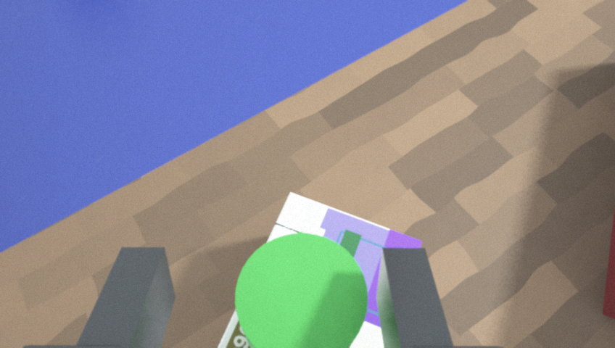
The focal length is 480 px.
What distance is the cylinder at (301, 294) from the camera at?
151 mm.
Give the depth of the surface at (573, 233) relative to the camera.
254 mm.
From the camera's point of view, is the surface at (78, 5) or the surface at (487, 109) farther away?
The surface at (78, 5).
